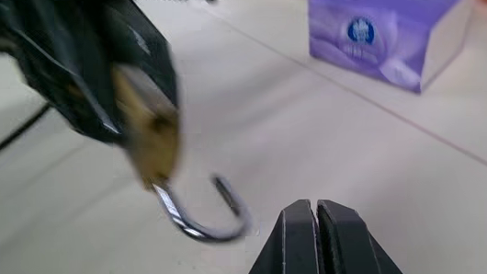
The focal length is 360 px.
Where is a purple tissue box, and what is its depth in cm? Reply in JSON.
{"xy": [390, 28], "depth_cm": 28.1}
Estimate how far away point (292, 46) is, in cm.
37.0
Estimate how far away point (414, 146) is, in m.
0.261
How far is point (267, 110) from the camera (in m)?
0.309
